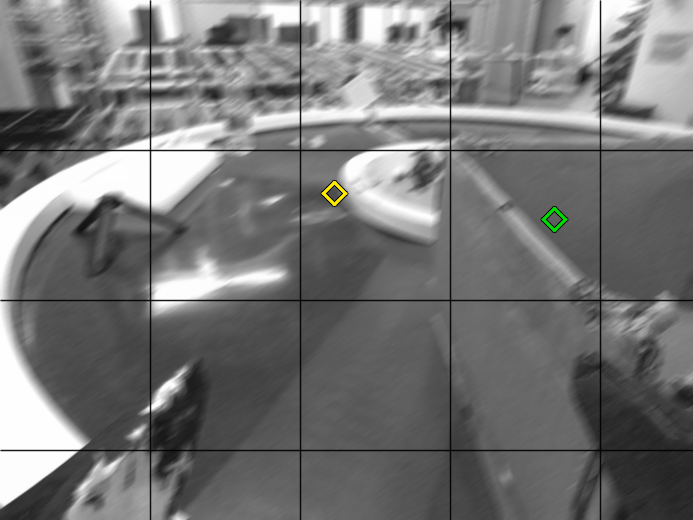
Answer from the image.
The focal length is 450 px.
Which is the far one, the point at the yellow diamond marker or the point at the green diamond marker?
The point at the yellow diamond marker.
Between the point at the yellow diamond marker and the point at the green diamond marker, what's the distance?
About 50.6 centimetres.
